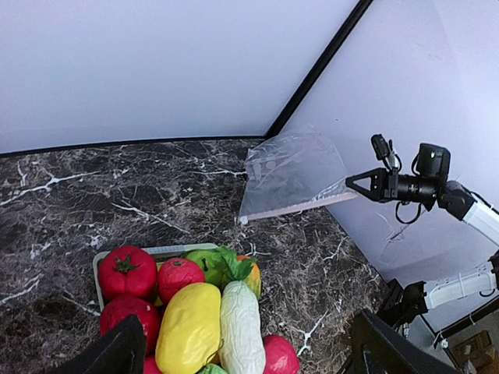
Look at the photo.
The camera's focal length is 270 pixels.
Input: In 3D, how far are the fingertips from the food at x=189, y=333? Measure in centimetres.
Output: 16.6
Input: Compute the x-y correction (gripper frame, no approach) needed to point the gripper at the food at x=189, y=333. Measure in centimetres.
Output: left 5.3, then down 13.1
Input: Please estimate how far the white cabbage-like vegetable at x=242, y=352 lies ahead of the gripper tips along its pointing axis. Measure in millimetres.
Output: 91
